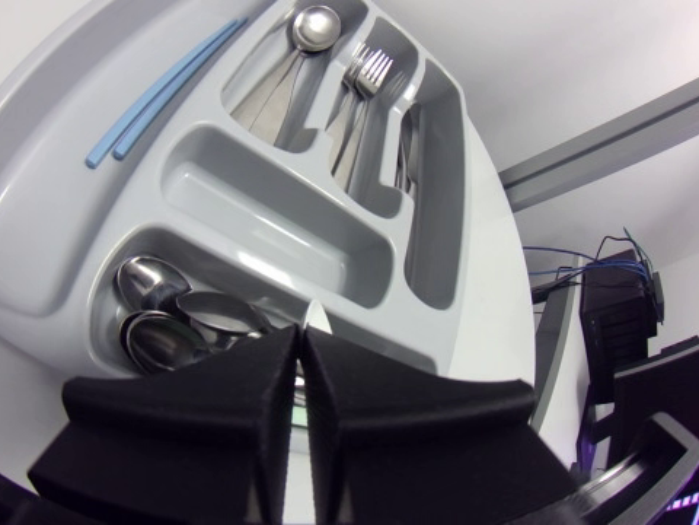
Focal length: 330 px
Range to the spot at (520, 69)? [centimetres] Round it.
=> Approximately 50 cm
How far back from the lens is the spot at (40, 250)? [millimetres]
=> Approximately 99 mm
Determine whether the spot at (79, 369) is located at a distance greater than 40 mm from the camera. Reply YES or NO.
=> YES
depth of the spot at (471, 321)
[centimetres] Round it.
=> Approximately 31 cm
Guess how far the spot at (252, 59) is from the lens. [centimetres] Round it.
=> Approximately 20 cm
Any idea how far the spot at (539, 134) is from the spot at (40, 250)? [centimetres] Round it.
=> Approximately 85 cm
